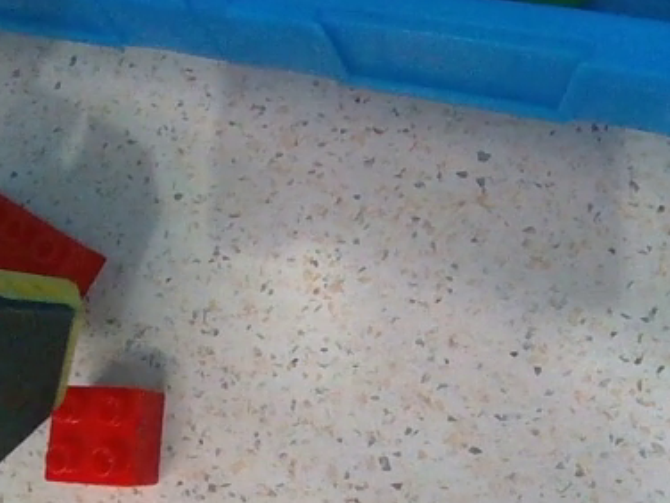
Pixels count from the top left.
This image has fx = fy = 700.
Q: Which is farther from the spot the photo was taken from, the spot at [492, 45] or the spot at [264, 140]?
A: the spot at [264, 140]
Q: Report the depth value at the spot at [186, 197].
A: 258 mm
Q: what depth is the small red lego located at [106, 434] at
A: 219 mm
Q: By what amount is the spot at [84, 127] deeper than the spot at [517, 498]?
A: 73 mm
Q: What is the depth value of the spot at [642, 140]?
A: 226 mm
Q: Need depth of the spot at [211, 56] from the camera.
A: 240 mm
